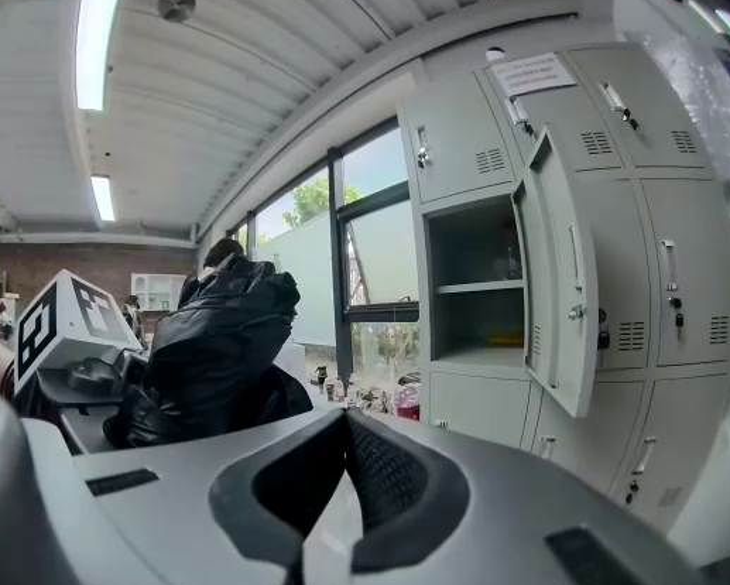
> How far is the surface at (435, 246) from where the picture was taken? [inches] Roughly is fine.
25 in
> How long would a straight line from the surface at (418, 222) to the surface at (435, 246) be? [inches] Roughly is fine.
4 in
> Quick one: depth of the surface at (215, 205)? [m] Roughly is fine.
2.75 m
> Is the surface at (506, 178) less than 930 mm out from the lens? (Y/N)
Y
